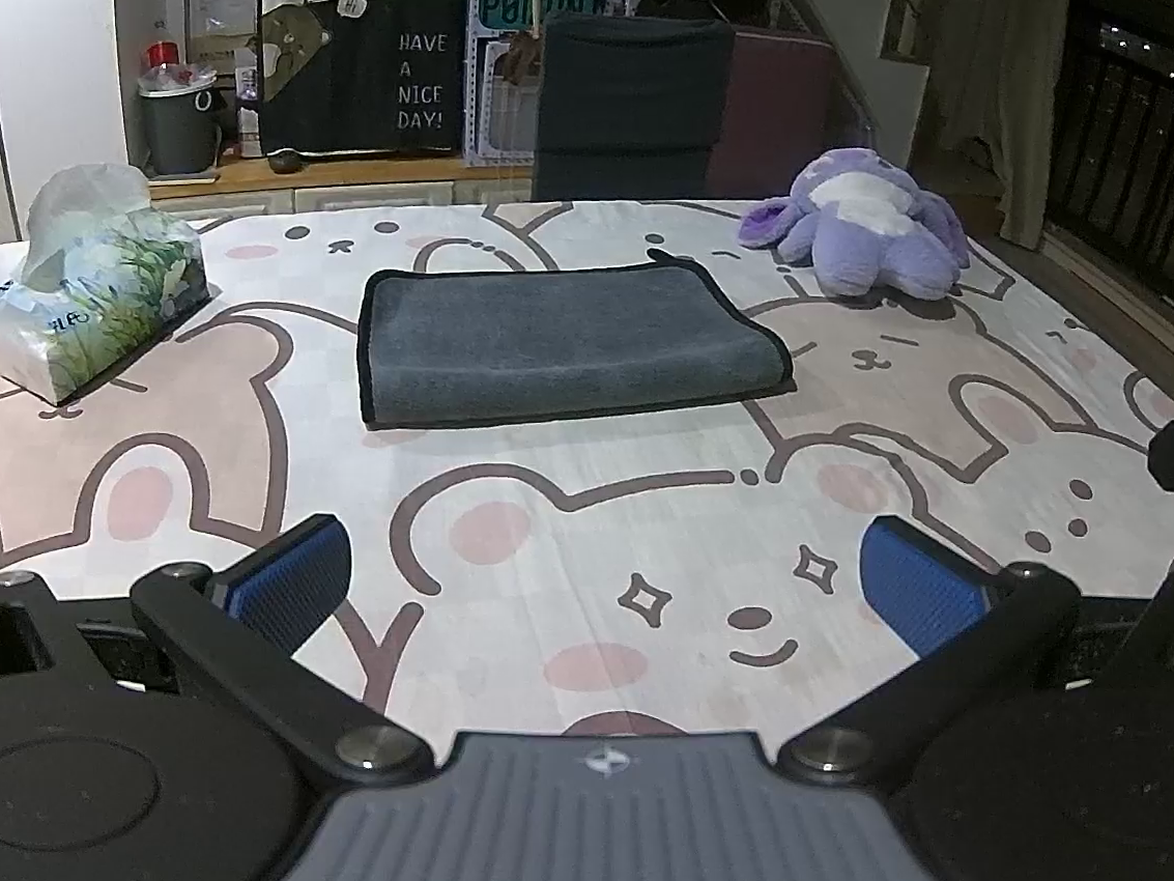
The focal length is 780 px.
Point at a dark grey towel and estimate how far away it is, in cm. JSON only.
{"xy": [562, 344], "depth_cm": 56.5}
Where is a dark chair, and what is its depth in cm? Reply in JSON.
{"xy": [632, 109], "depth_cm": 140.8}
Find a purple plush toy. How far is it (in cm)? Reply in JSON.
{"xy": [867, 224], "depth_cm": 68.7}
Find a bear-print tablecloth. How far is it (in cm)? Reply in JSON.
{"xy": [607, 518], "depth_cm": 43.4}
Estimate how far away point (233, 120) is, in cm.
212.7
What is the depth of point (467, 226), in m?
0.738
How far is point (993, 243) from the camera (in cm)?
288.0
